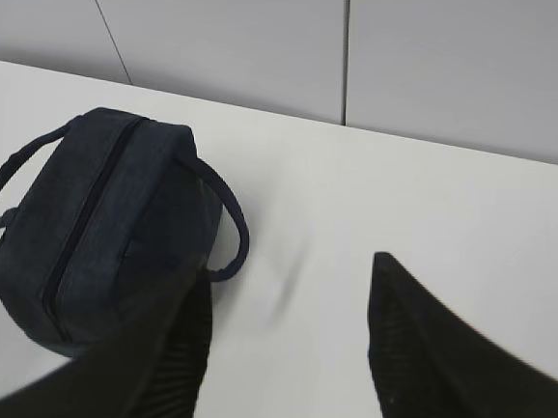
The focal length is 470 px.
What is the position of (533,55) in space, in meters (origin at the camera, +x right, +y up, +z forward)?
(0.277, 0.167, 0.506)

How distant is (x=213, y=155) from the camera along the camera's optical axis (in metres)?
0.702

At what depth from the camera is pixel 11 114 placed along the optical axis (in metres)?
0.822

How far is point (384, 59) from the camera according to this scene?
57.9cm

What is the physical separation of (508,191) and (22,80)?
842mm

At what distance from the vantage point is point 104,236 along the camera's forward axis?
1.268 feet

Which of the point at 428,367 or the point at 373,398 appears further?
the point at 373,398

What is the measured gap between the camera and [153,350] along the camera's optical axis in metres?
0.078

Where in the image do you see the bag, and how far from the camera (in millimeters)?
[106,224], 392 millimeters

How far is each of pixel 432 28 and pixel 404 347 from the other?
511 mm

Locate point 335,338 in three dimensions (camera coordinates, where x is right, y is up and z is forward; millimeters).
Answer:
(61, -140, 521)

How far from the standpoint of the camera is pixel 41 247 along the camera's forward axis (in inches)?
15.24

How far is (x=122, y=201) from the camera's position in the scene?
0.403 m

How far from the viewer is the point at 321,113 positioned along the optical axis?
716mm

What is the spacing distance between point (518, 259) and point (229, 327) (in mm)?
345

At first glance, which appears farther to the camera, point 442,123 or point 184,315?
point 442,123

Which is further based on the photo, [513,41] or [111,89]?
[111,89]

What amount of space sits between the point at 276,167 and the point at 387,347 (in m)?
0.583
